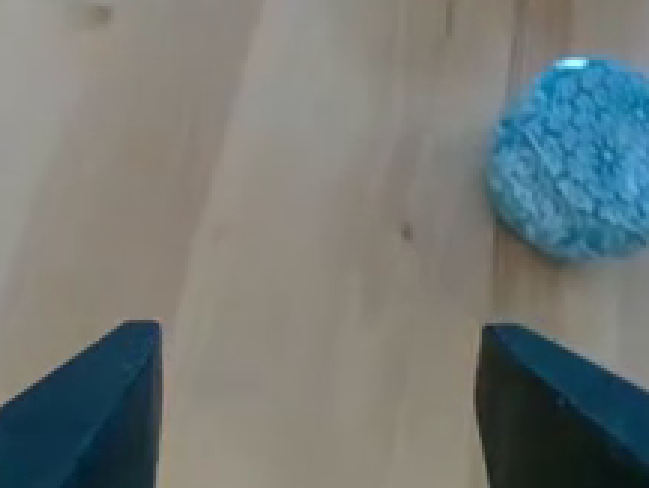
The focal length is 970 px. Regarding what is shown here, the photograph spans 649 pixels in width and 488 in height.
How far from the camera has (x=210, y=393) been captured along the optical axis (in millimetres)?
268

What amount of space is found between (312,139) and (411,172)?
1.37 inches

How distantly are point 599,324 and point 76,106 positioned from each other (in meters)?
0.181

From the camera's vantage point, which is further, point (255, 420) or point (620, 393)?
point (255, 420)

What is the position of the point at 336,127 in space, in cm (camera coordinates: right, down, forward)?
(0.3, -3.9, 32.2)

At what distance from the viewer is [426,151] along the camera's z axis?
1.084 ft

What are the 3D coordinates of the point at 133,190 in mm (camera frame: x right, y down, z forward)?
(-58, -16, 286)

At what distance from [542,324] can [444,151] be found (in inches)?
2.59

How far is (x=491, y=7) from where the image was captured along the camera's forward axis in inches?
14.63

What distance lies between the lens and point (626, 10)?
39.7cm

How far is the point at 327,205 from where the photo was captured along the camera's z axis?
1.009ft

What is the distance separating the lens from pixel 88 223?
0.276 m

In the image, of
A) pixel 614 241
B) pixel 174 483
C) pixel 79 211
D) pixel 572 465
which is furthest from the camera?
pixel 614 241

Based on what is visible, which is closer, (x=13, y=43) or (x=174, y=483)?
(x=174, y=483)

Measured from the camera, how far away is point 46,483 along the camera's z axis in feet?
0.218

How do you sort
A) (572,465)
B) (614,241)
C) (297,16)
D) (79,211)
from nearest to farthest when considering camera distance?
(572,465)
(79,211)
(614,241)
(297,16)

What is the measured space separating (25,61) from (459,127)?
148 millimetres

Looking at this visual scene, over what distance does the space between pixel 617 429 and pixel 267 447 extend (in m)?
0.195

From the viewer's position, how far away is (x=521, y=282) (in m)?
0.320

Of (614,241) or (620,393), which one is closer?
(620,393)

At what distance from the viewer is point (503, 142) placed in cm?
31.2

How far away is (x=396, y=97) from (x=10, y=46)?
131 millimetres

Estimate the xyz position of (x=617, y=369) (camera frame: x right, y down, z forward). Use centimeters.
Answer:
(9.2, 3.9, 31.9)
